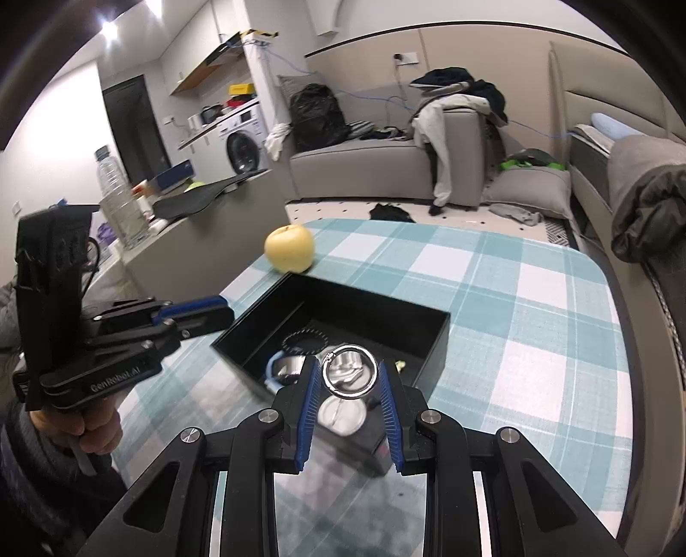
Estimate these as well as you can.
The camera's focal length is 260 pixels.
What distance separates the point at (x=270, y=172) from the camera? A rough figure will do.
roughly 0.5 metres
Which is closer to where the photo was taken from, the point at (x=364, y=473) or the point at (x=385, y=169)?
the point at (x=364, y=473)
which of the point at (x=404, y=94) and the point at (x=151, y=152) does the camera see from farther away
the point at (x=151, y=152)
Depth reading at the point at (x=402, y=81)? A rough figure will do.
roughly 1.3 metres
